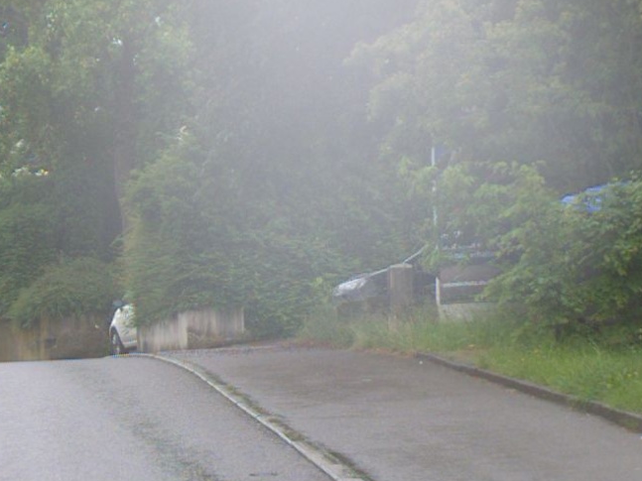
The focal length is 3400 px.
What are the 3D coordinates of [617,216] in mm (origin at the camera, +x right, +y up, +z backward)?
(2594, 210, -30044)

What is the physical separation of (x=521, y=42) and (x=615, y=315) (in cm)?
474

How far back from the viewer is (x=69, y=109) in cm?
7475

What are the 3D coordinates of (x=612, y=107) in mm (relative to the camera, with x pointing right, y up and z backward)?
(2934, 1334, -34621)

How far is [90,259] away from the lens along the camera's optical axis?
74227mm

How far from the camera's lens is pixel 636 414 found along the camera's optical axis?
74.9 ft

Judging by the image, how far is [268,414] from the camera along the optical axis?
2637 centimetres

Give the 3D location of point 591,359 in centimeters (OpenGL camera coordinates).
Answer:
(229, -100, -2901)

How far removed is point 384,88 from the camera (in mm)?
39790

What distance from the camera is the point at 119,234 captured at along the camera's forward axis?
75.4 metres

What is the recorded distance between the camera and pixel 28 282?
247ft

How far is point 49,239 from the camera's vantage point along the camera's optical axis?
74421 millimetres

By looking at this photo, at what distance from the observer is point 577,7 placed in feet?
115
